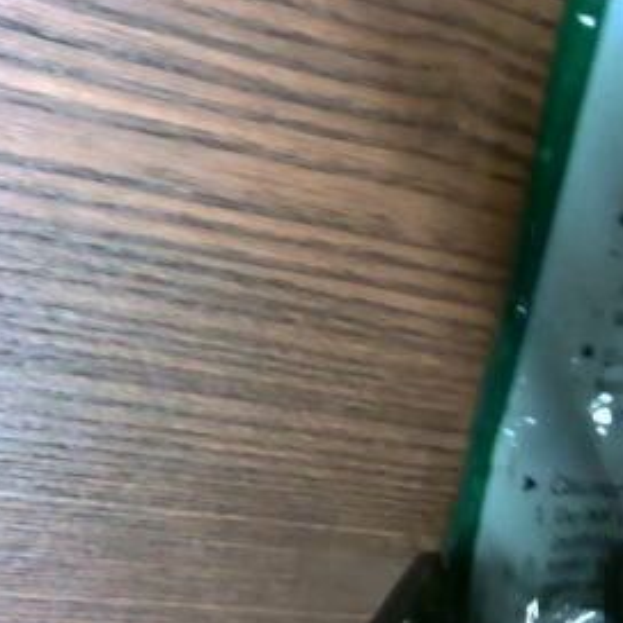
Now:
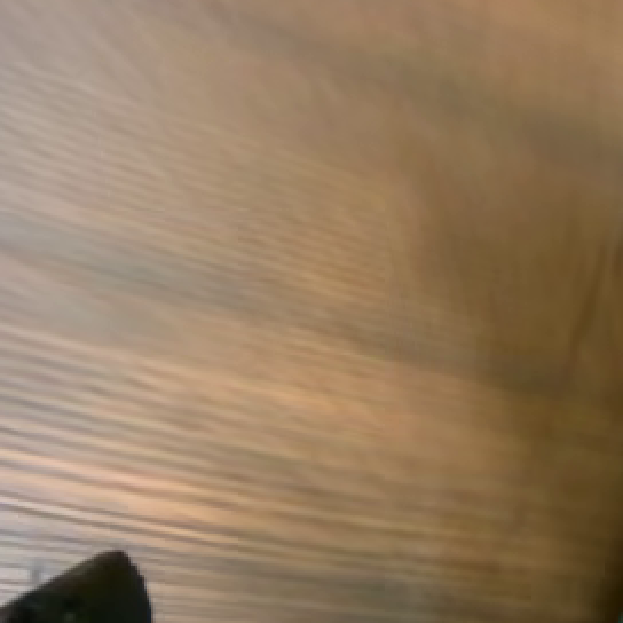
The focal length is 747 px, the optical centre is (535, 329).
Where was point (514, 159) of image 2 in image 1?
out of view
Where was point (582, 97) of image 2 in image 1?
out of view
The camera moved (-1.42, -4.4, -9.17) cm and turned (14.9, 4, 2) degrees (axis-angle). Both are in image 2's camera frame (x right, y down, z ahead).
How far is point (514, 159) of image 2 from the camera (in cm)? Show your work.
In image 1: out of view, so can't triangulate
Estimated depth ~ 16.0 cm
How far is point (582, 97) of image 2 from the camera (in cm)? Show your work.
In image 1: out of view, so can't triangulate
Estimated depth ~ 16.3 cm
